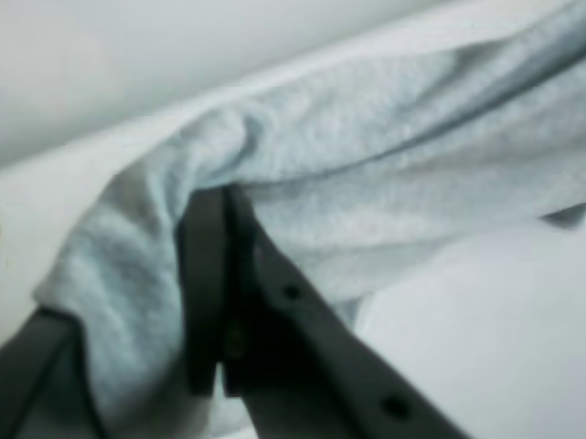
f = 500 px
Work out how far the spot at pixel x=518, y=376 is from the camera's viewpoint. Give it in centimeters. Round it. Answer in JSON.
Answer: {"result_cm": 42}
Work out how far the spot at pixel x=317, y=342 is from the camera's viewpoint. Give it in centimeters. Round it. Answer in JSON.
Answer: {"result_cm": 8}
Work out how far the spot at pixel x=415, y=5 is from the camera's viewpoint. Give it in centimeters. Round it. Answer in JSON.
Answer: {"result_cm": 66}
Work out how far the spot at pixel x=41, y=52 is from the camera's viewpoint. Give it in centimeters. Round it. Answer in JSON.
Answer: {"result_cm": 48}
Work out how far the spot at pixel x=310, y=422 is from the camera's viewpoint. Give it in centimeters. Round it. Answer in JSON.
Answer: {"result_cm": 8}
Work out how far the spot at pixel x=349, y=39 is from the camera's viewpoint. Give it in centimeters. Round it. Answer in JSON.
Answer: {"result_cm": 64}
